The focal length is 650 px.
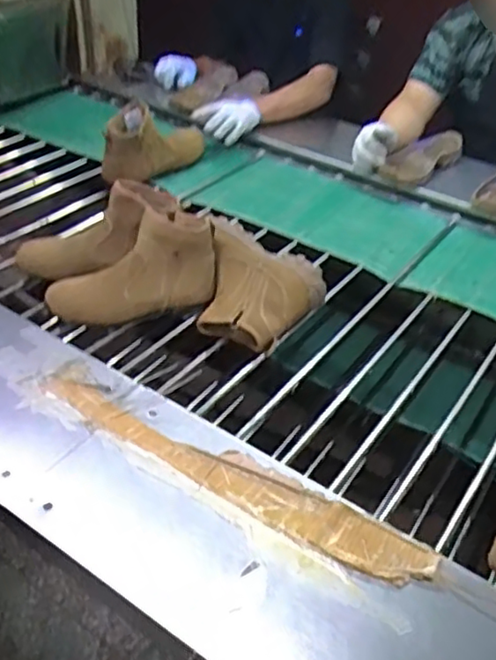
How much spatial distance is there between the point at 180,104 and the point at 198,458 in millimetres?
1147

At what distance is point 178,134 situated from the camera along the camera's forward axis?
147.6cm

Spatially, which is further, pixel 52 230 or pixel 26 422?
pixel 52 230

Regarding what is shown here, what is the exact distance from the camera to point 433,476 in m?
1.21

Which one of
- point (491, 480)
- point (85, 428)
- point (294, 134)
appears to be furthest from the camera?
point (294, 134)

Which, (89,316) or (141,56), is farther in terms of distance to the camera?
(141,56)

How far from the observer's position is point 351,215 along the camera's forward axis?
130.5 centimetres

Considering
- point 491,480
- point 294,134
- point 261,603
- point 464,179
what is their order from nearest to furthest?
point 261,603, point 491,480, point 464,179, point 294,134

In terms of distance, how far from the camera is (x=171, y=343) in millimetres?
1039

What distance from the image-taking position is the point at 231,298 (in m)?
1.04

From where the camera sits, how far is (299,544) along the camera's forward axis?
0.71 m

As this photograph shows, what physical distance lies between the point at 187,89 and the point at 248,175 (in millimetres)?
386

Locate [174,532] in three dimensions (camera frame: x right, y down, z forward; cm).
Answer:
(-8.0, 22.3, 72.0)

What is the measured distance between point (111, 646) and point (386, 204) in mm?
1061

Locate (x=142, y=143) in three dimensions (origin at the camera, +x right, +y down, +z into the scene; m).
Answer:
(-0.210, -0.370, 1.286)

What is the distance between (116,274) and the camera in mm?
1019

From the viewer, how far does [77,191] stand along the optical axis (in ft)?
4.51

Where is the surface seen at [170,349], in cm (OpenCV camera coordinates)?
(-12.5, 3.2, 105.1)

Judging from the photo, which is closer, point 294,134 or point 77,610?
point 77,610

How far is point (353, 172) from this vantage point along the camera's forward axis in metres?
1.40

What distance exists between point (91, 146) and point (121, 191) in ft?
2.82

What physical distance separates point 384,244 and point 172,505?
2.380 feet

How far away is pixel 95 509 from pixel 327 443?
0.65 meters
